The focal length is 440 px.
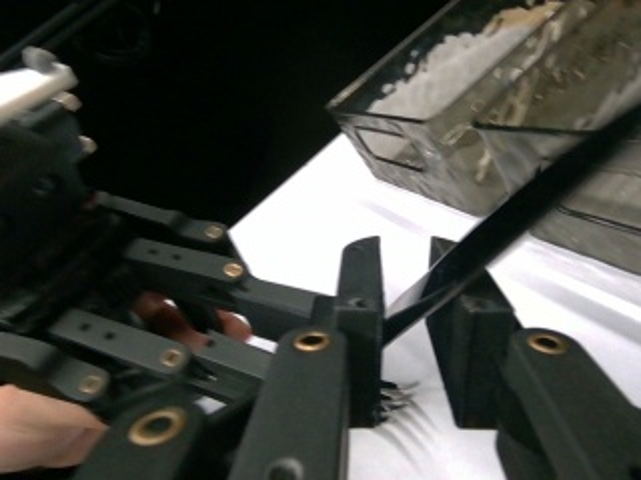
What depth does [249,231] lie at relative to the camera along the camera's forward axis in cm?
48.9

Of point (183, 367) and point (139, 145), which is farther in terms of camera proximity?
point (139, 145)

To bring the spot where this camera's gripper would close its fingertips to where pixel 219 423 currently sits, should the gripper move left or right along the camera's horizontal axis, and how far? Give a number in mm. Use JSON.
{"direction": "left", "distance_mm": 33}

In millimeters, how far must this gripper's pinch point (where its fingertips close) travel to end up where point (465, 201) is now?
175

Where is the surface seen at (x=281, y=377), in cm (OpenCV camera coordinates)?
(-0.5, 2.0, 6.3)

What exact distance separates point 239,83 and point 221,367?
0.598 m

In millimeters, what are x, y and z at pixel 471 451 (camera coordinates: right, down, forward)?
(62, 86, 172)

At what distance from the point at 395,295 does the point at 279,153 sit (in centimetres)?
46.7

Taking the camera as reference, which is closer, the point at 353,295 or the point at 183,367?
the point at 353,295

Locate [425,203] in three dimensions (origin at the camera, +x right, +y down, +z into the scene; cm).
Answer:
(7.8, -2.8, 31.8)

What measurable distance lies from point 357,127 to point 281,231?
0.495 ft

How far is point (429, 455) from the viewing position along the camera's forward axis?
0.598ft

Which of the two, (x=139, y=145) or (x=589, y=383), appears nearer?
(x=589, y=383)

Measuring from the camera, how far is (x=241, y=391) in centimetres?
11.3

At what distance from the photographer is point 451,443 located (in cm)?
17.9

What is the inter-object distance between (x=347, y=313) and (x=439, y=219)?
23.2 centimetres

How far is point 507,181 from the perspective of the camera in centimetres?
20.9

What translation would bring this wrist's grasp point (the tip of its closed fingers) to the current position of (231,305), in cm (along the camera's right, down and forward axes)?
(-5.0, 1.6, 4.5)

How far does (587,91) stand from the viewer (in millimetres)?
225

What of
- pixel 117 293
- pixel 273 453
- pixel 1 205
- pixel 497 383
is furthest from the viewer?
pixel 117 293

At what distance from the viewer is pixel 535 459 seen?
0.061m

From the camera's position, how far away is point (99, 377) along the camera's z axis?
12.9cm

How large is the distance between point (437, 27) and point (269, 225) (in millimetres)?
251

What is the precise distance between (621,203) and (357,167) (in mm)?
297

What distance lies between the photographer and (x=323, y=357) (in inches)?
2.60

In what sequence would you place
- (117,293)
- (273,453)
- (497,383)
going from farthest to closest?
1. (117,293)
2. (497,383)
3. (273,453)

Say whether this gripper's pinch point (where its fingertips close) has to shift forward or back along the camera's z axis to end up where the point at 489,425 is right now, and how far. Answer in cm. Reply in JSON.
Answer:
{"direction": "back", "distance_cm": 3.0}
